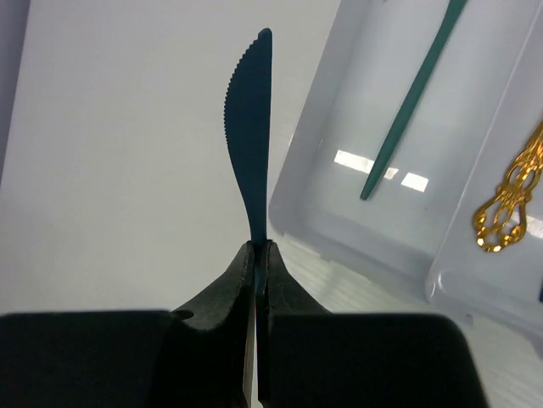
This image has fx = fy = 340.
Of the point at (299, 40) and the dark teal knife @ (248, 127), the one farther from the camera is the point at (299, 40).
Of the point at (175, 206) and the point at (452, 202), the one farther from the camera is the point at (175, 206).
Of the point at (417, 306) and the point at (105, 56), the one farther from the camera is the point at (105, 56).
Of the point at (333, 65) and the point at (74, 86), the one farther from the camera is the point at (74, 86).
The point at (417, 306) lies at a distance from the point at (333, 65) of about 17.1 cm.
